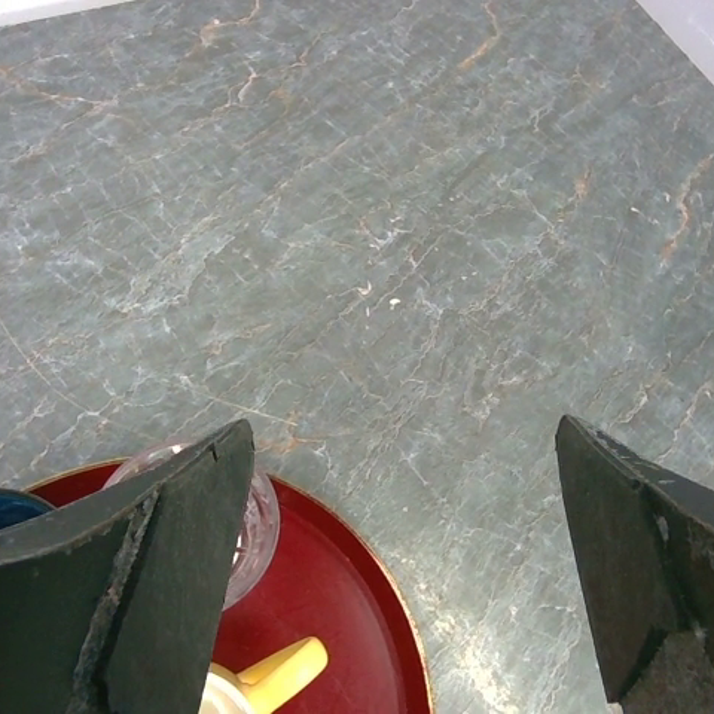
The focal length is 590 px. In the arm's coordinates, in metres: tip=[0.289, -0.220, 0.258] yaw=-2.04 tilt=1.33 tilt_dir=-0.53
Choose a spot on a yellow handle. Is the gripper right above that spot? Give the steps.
Yellow handle: at (269, 683)
Where the gripper would land: (320, 551)
Offset right in the image ~ -0.026 m
Offset up in the image ~ -0.067 m
Image right, in the arm's axes = (cos(yaw), sin(yaw)) = (cos(-2.04), sin(-2.04)) = (-0.452, -0.892)
Image up, in the arm's axes = (-sin(yaw), cos(yaw)) = (0.892, -0.452)
Move = offset right * image right + offset up * image up = -0.026 * (-0.452, -0.892) + (-0.067) * (0.892, -0.452) = (-0.048, 0.053) m
Target = tip + move = (0.289, -0.220) + (-0.048, 0.053) = (0.241, -0.167) m
Length of the move = sqrt((-0.048)**2 + 0.053**2) = 0.072 m
Lined up (within 0.02 m)? 0.072 >= 0.02, so no
